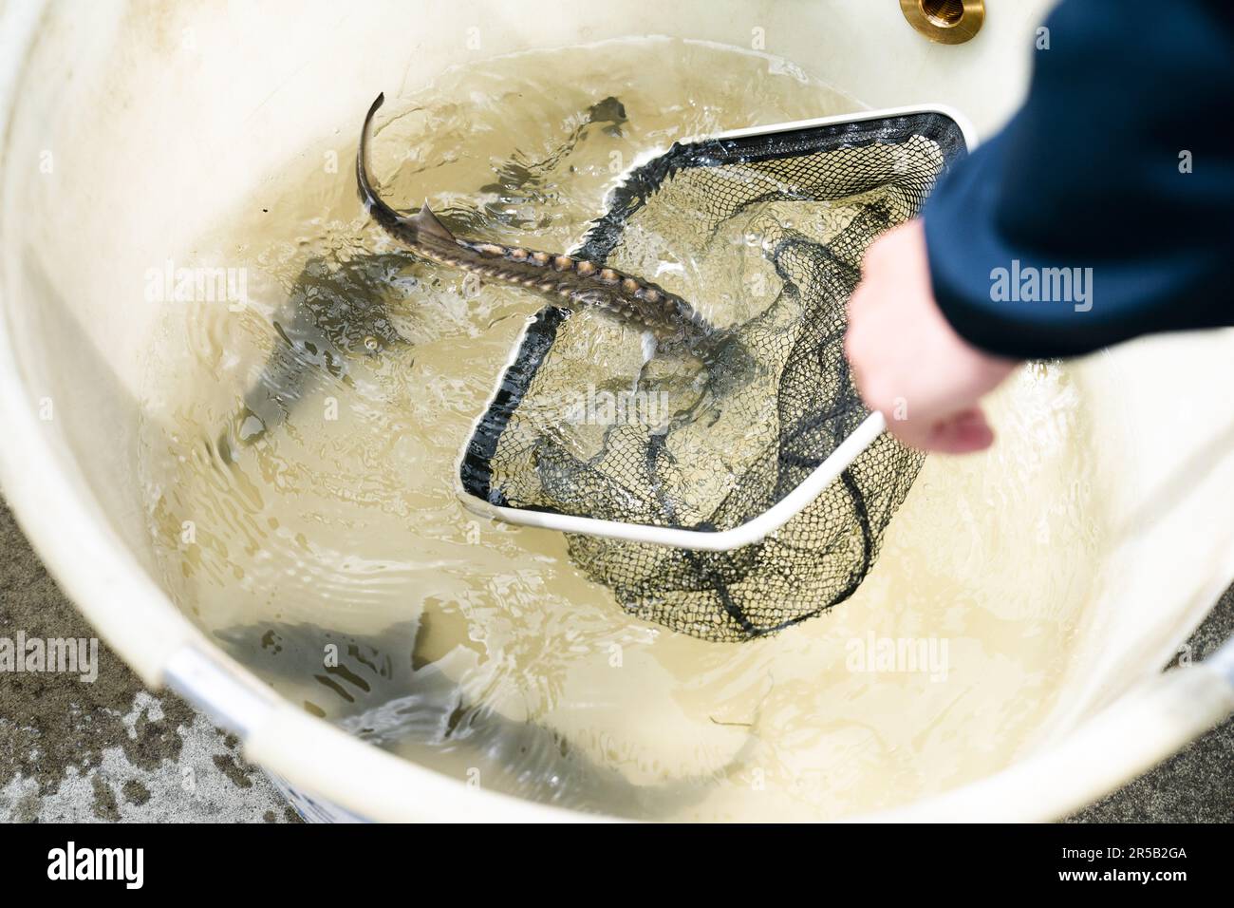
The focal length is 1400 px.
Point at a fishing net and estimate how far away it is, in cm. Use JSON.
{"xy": [724, 390], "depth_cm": 86.7}
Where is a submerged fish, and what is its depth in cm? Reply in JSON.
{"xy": [533, 266], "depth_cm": 83.2}
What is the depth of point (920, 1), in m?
0.911
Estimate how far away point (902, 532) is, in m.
0.867
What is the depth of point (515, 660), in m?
0.807
